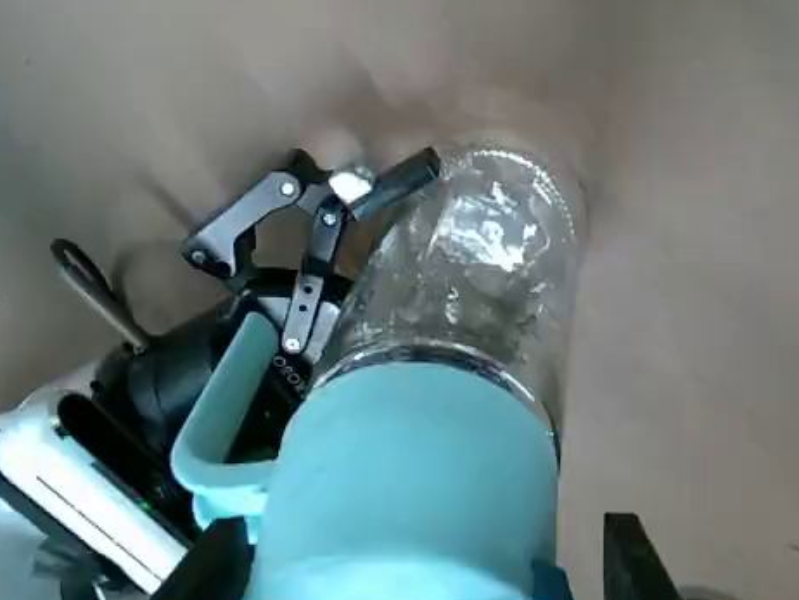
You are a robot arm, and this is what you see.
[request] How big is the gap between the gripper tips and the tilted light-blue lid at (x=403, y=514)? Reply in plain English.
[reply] Measured at the fingertips, my distance to the tilted light-blue lid at (x=403, y=514) is 4.3 cm.
